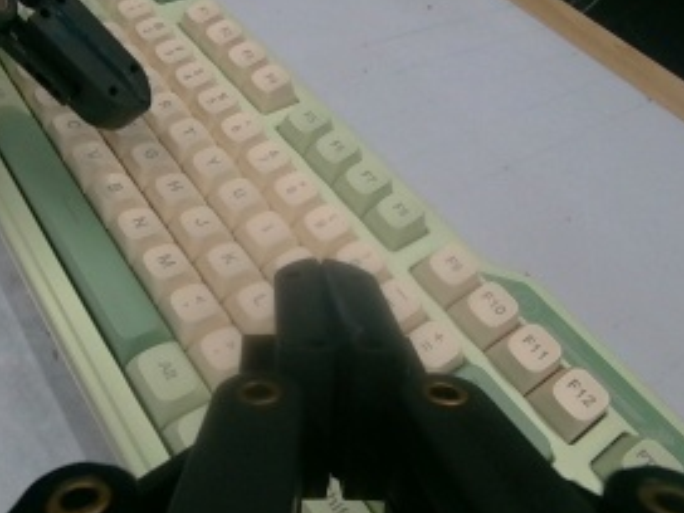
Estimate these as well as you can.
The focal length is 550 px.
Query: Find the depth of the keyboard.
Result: Around 20.1 cm.
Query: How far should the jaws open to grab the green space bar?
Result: Around 1.7 cm.
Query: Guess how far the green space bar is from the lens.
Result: Around 17.5 cm.
